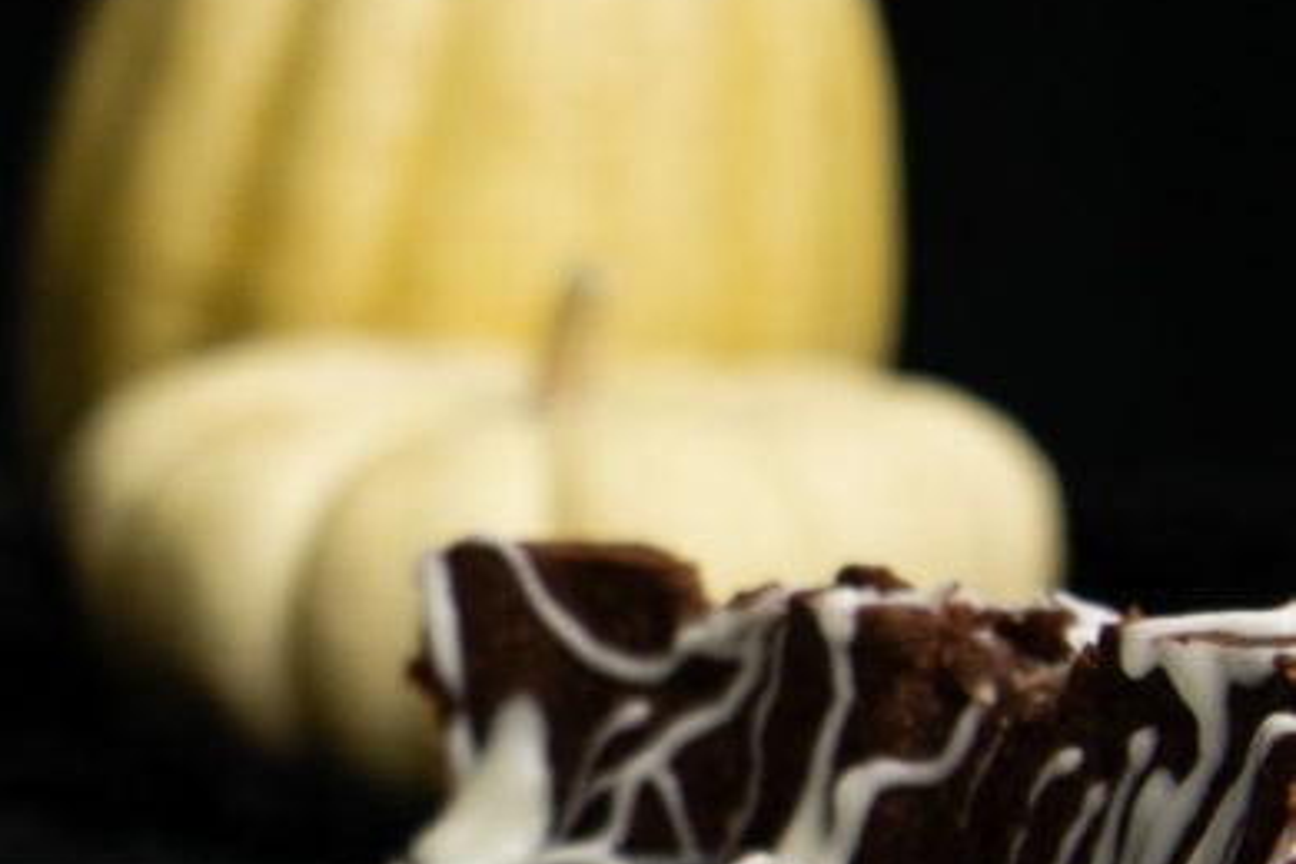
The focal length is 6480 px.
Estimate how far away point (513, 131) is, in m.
0.62
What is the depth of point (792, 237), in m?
0.64
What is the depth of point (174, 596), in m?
0.57
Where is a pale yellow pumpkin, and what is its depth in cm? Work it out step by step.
Pixel: (466, 436)
Opposite edges: (68, 536), (1035, 456)
Apparent size = √((1035 − 68)² + (536 − 456)²) = 970 px
Actual size ≈ 8.5 cm
Distance from the camera = focal length × actual size ÷ apparent size = 6480 × 8.5 ÷ 970 = 56.8 cm
